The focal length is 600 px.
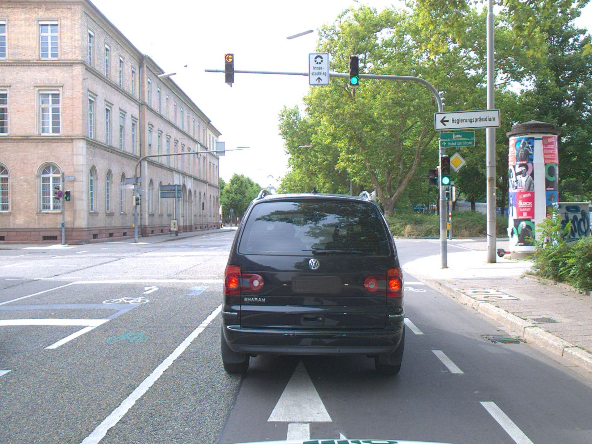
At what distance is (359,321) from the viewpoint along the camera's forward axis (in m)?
5.09

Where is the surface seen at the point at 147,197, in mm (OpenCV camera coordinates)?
(-11793, -1839, 48088)

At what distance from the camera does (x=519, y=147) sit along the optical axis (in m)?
18.9

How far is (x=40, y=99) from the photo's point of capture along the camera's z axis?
3548cm

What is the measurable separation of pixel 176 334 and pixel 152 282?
639 cm

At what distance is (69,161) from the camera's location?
1391 inches

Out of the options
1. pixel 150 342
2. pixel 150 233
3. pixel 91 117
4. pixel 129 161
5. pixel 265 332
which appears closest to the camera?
pixel 265 332

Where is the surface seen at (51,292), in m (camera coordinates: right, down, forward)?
(-5.05, 1.40, 12.59)

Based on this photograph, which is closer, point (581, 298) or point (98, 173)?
point (581, 298)

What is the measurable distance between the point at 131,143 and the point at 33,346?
39.6 metres

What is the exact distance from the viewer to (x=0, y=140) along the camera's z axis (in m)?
35.3

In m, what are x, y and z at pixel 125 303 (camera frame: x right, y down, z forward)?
(-2.98, 1.37, 10.61)

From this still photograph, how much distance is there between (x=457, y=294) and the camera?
11911 mm

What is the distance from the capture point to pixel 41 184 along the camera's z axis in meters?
35.5

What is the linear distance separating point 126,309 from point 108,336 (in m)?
2.18

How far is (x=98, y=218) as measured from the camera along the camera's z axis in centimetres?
3795

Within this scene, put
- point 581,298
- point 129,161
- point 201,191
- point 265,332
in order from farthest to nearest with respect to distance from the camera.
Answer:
point 201,191, point 129,161, point 581,298, point 265,332

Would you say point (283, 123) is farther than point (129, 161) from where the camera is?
Yes

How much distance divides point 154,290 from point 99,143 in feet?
91.8

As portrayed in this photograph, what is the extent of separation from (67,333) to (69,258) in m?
16.5

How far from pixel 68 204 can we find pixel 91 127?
17.1 ft

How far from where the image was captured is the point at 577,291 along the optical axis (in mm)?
10788

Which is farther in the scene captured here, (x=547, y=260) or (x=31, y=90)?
(x=31, y=90)
